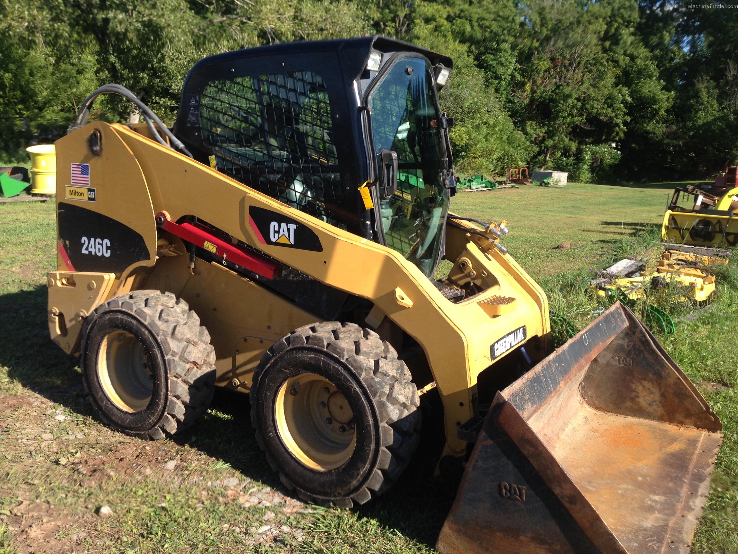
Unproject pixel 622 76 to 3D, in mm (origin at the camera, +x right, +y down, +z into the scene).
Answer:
(15878, -12542, 38125)

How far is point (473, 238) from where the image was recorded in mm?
4270

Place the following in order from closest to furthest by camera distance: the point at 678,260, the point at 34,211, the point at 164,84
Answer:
the point at 678,260 → the point at 34,211 → the point at 164,84

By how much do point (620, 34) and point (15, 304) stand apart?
140ft

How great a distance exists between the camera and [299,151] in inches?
139

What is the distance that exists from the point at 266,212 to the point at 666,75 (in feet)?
142

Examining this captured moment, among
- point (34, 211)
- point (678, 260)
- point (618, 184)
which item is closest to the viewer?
point (678, 260)

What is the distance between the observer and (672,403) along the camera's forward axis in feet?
12.3

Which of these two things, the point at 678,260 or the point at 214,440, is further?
the point at 678,260

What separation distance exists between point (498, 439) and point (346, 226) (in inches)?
57.0

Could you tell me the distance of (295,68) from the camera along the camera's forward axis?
11.2 feet

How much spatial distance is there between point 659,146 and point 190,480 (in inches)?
1538

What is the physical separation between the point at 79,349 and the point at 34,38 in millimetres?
14122

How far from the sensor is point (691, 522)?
2949 mm

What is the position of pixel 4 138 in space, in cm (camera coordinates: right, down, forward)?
(-1269, -482, 2120)

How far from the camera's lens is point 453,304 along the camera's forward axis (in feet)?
10.4

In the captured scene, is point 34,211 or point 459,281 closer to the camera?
point 459,281

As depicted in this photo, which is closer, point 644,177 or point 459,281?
point 459,281

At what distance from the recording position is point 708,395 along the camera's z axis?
170 inches

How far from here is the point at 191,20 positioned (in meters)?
16.3

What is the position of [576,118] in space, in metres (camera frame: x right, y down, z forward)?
(11.99, -9.20, 35.31)

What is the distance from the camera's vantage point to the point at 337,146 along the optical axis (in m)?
3.34

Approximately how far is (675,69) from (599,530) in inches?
1748
